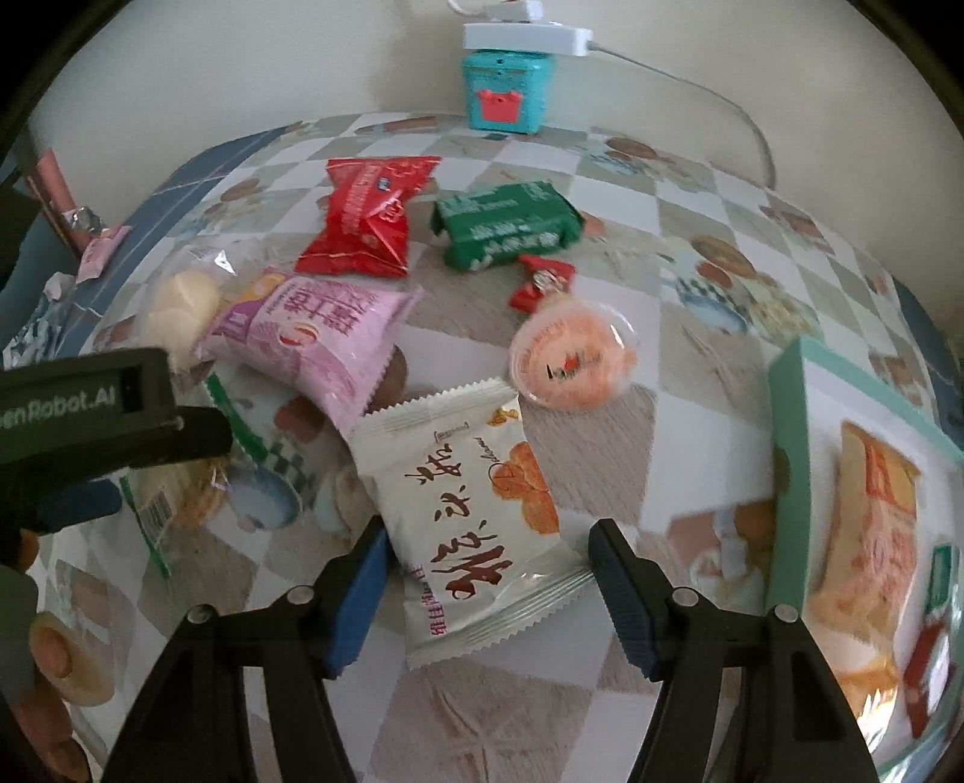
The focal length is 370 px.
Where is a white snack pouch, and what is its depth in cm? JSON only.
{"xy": [450, 474], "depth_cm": 11.4}
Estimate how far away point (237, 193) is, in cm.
25.2
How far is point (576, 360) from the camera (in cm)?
13.2
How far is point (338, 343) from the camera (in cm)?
12.4
